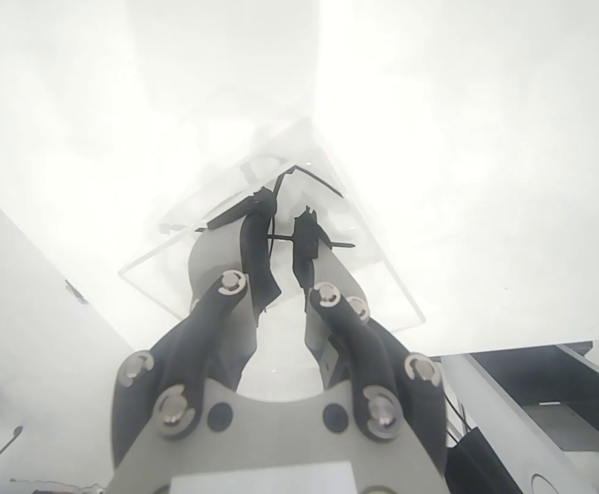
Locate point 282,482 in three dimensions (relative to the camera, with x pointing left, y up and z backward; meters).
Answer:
(0.004, -0.045, -0.056)

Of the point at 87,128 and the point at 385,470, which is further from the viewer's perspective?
the point at 87,128

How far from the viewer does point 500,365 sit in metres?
0.65

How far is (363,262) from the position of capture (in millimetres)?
159

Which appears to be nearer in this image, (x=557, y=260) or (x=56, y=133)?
(x=56, y=133)

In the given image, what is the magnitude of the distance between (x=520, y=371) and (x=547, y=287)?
0.63 m

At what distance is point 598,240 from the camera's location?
0.15 meters

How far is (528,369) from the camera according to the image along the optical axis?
0.65m

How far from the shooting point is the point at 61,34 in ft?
0.29

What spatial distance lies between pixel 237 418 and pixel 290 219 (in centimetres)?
9.3

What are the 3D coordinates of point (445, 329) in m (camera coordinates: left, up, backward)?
(-0.099, -0.055, -0.199)

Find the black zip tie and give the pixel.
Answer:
(340, 243)

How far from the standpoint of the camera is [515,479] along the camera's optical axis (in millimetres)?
492

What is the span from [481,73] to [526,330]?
178 mm

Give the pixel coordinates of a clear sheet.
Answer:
(163, 281)

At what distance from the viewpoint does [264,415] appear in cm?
6.4

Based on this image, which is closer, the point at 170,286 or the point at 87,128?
the point at 87,128

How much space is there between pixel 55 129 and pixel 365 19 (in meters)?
0.14

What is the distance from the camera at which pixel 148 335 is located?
20.0 centimetres
